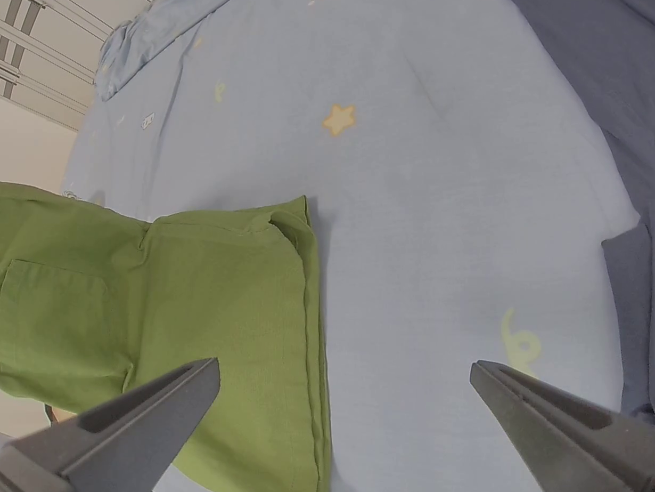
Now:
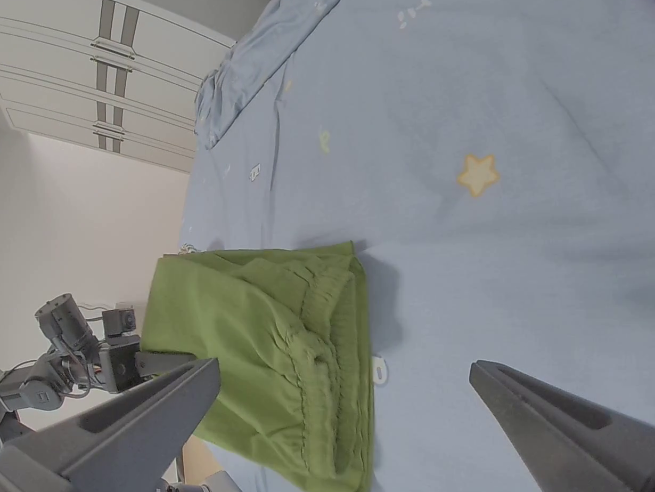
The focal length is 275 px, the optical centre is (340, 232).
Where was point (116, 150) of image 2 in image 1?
[6, 94]
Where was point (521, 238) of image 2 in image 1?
[365, 166]
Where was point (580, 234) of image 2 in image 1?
[412, 163]
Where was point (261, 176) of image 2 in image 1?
[153, 124]
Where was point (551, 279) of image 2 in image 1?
[386, 196]
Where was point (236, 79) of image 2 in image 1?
[148, 30]
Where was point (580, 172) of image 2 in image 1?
[418, 119]
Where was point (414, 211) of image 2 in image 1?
[283, 148]
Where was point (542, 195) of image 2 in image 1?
[386, 134]
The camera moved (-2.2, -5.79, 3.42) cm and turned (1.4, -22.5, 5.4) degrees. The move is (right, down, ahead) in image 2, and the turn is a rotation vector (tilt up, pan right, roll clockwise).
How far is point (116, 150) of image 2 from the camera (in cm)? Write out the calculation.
In image 1: (6, 94)
Lens distortion: too large to triangulate
Estimated depth ≈ 182.1 cm
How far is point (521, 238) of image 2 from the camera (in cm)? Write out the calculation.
In image 1: (365, 166)
Lens distortion: too large to triangulate
Estimated depth ≈ 16.3 cm
